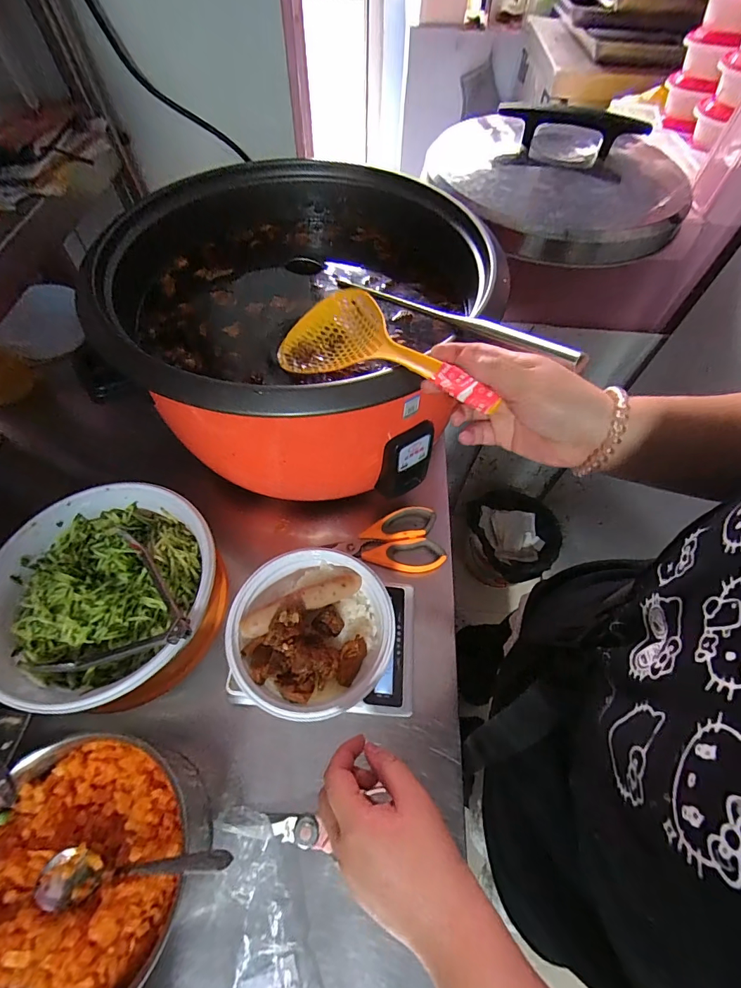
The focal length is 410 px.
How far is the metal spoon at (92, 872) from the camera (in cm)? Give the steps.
Edges: (34, 898), (227, 850)
True size across the line of sight ≈ 15.8 cm
Apparent size = √((227 - 34)² + (898 - 850)²) = 199 px
Depth = focal length · true size / apparent size = 410 · 15.8 / 199 = 32.6 cm
